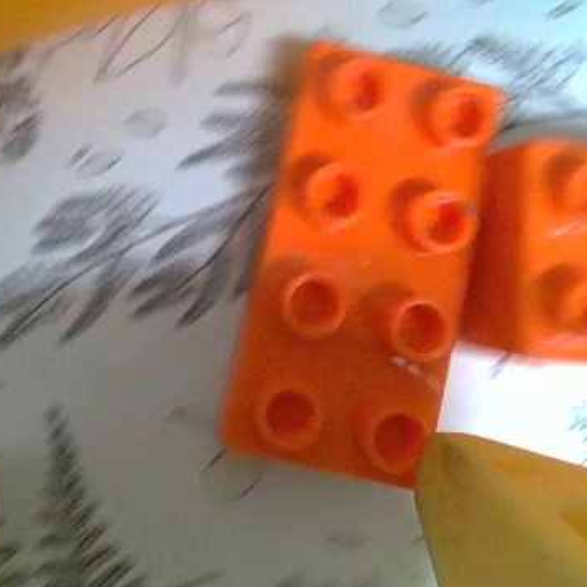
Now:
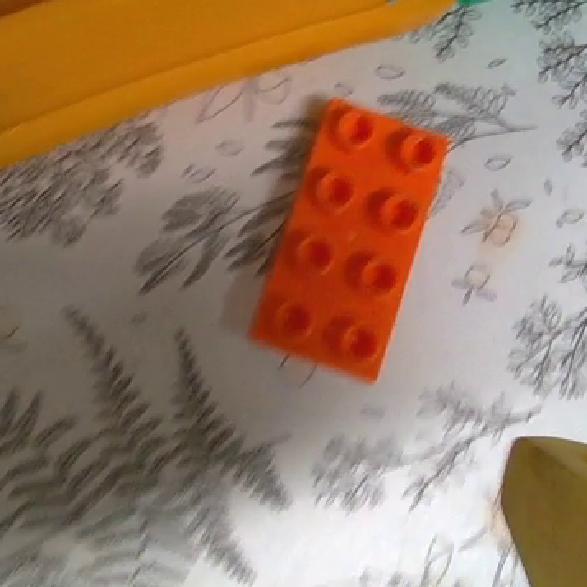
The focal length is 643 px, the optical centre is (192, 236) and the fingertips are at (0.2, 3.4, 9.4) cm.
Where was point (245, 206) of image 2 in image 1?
[167, 216]
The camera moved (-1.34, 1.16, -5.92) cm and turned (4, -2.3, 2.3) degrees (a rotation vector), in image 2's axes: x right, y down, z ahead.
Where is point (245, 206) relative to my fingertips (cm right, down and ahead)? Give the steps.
In image 1: (167, 216)
Lens distortion: small
Corrected for the turn = (167, 216) rotated by (-4, 2.3, -2.3) degrees = (193, 261)
Shift in y = 261 - 206 = 55 px
Pixels from centre = 261 - 236 = 25 px
Depth = (focal length * move down - pixels from centre * move ahead) / shift = (643 * 1.16 - 25 * (-5.92)) / 55 = (745.88 - (-148)) / 55 = 893.88 / 55 = 16.3 cm
Right of the camera = (x - centre x) * depth / focal length = (245 - 192) * 16.3 / 643 = 1.3 cm
Down from the camera = (y - centre y) * depth / focal length = (206 - 236) * 16.3 / 643 = -0.8 cm
Offset = (right, down, depth) - fingertips = (1.3, -0.8, 16.3) - (0.2, 3.4, 9.4) = (1.1, -4.2, 6.9) cm
Would closing now pinch that exact spot? no
